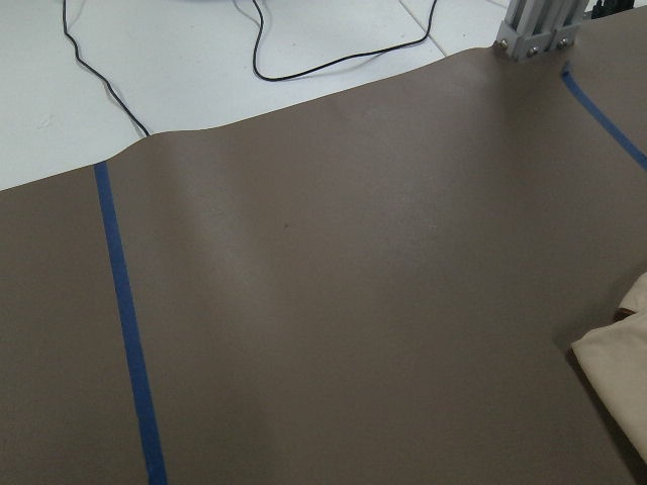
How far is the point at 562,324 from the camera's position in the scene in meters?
0.30

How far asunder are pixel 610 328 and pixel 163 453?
270 mm

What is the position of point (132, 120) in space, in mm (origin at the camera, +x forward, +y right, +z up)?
(552, -224, 146)

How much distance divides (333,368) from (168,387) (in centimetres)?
10.0

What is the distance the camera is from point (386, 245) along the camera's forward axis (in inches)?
13.00

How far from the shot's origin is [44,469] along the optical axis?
26.0 cm

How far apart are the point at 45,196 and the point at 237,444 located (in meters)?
0.24

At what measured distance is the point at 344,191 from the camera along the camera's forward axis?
1.167ft

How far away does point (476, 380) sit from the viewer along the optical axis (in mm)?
279

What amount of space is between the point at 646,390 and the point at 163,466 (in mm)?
277

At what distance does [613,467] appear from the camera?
9.92 inches

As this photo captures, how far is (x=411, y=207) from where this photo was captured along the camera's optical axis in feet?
1.14

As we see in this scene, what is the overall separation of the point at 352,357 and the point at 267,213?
0.12 m

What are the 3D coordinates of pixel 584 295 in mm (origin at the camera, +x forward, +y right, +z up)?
(306, 170, -33)

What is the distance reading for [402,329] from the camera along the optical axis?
297 millimetres

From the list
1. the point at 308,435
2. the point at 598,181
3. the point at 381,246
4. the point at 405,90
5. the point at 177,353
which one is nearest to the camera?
the point at 308,435

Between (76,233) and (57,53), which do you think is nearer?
(76,233)

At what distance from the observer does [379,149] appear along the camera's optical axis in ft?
1.24

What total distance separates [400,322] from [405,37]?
0.46m

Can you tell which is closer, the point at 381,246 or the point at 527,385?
the point at 527,385

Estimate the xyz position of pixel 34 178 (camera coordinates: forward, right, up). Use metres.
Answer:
(0.507, -0.313, 0.072)

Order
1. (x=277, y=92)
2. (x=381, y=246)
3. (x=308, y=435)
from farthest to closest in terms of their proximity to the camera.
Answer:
(x=277, y=92)
(x=381, y=246)
(x=308, y=435)

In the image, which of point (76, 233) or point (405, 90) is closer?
point (76, 233)
